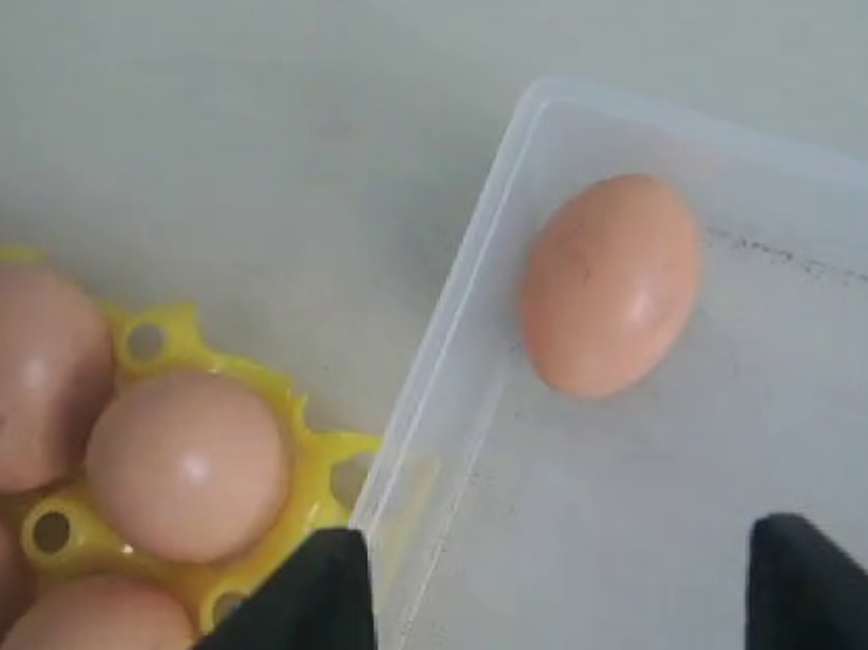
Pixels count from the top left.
<question>How far must I translate sideways so my jaws align with the brown egg seen at 611,281?</question>
<answer>15 mm right</answer>
<question>How far must the end effector move forward until its tips are level with the brown egg seen at 611,281?
[A] 46 mm [B] 89 mm [C] 125 mm [D] 64 mm</question>
<answer>[C]</answer>
